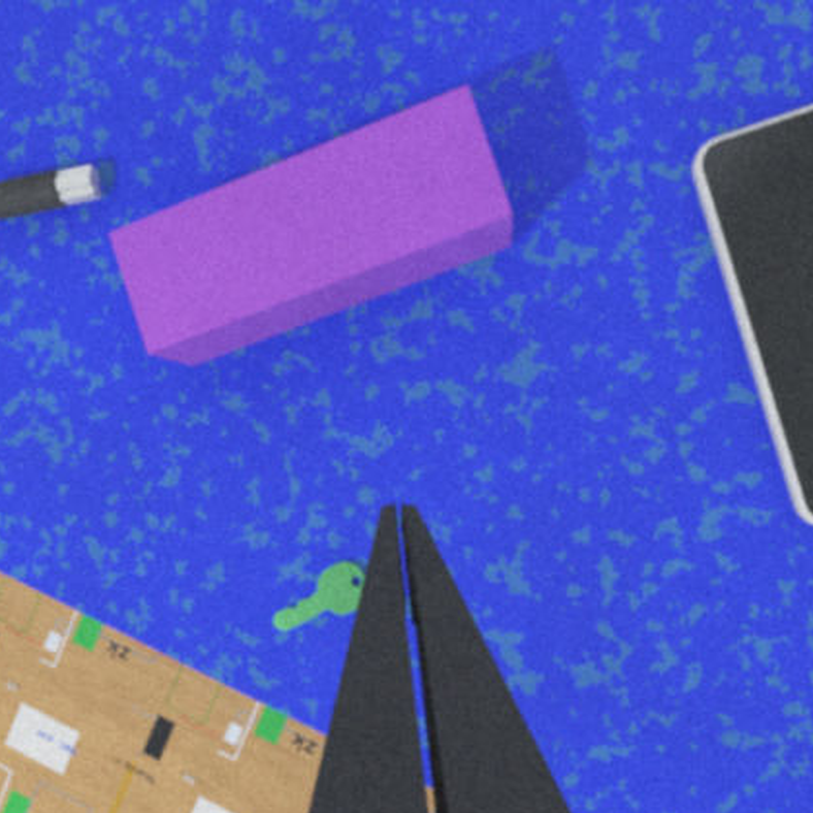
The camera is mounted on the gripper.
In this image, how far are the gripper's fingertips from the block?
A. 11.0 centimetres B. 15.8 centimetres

B. 15.8 centimetres

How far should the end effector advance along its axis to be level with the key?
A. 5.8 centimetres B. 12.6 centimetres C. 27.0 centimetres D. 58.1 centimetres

B. 12.6 centimetres

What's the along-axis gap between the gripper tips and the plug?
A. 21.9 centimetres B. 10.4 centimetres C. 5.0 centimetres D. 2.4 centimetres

A. 21.9 centimetres

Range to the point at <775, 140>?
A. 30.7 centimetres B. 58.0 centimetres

A. 30.7 centimetres

